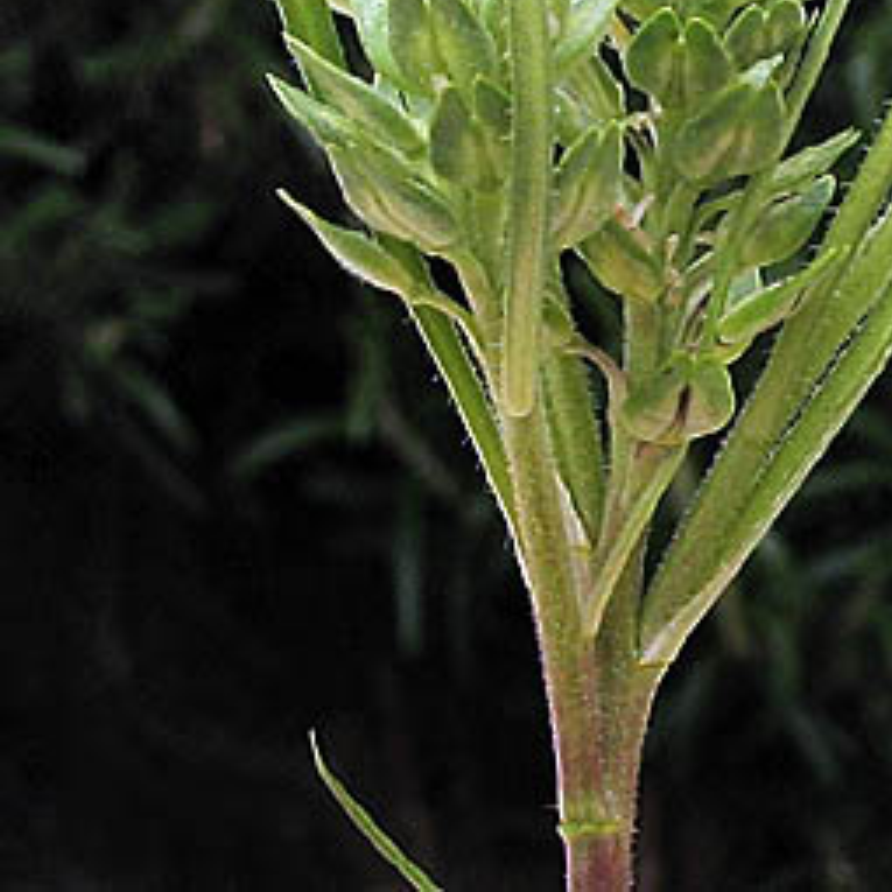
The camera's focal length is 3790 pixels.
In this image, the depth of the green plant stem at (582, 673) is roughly 6.3 inches.
